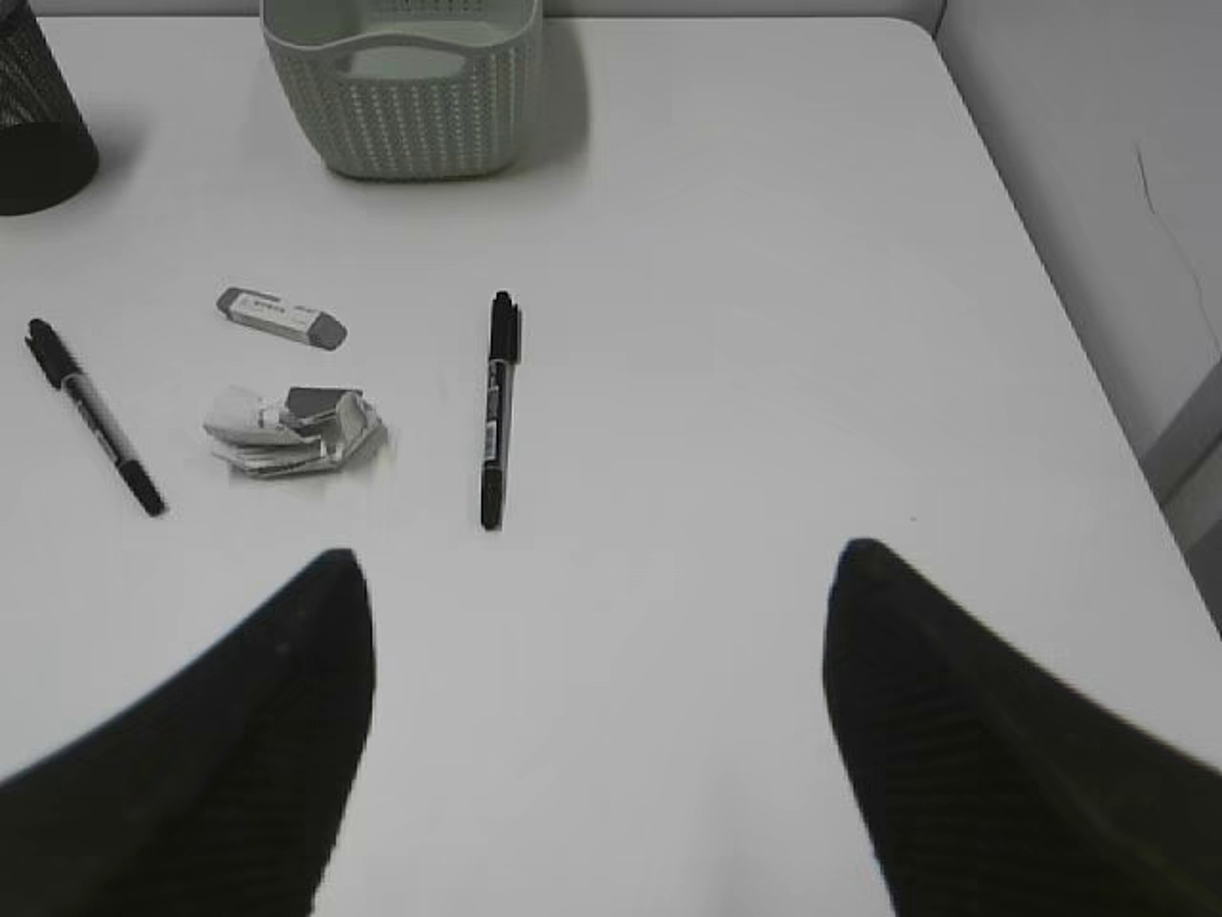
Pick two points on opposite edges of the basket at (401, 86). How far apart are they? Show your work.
Actual size ≈ 13.4 cm
Opposite edges: (283, 89), (537, 89)
Apparent size = 537 - 283 = 254 px
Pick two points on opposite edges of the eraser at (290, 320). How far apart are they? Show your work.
Actual size ≈ 6.6 cm
Opposite edges: (220, 298), (344, 337)
Apparent size = sqrt((344 - 220)^2 + (337 - 298)^2) = 130 px
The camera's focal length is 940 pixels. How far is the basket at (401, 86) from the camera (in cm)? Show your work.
Depth = focal length * actual size / apparent size = 940 * 13.4 / 254 = 49.6 cm
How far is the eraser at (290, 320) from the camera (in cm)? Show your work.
Depth = focal length * actual size / apparent size = 940 * 6.6 / 130 = 47.7 cm
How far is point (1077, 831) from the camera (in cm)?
6.4
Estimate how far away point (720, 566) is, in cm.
39.2
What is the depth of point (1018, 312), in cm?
49.1
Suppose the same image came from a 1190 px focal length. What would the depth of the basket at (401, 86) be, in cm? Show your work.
Depth = focal length * actual size / apparent size = 1190 * 13.4 / 254 = 62.8 cm
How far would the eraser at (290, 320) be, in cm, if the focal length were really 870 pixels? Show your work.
Depth = focal length * actual size / apparent size = 870 * 6.6 / 130 = 44.2 cm
